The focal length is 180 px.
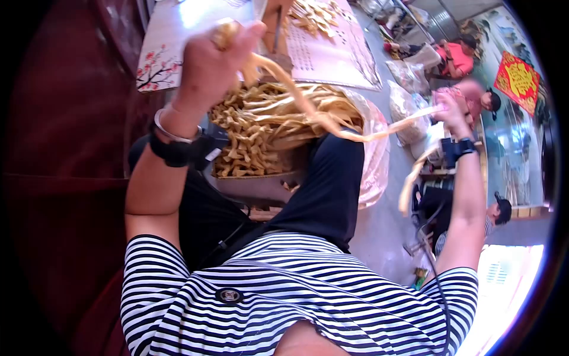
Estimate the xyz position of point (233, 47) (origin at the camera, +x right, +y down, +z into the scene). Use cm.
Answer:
(-4.3, -11.1, 14.1)

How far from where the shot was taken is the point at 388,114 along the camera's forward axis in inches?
47.68

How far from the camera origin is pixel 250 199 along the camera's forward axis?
0.782 meters

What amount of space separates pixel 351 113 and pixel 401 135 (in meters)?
1.001

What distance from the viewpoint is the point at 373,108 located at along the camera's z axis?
1.712 ft

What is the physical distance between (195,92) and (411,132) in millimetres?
1439

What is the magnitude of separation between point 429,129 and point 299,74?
1.399 meters

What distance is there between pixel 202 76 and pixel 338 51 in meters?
0.397

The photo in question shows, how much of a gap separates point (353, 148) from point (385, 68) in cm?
147.6

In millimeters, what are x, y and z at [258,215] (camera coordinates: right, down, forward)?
(-57, 140, 491)

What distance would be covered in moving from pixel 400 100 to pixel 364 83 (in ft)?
3.513

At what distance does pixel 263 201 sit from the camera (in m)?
0.790

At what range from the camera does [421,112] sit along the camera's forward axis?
368 mm

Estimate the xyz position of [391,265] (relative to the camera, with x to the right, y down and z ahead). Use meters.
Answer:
(0.888, 0.794, 1.068)

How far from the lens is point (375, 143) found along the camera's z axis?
1.707 ft

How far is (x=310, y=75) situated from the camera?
0.348 m

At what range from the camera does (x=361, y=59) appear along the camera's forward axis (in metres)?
0.417

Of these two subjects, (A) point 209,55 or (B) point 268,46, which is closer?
(A) point 209,55

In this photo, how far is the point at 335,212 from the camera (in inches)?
15.44
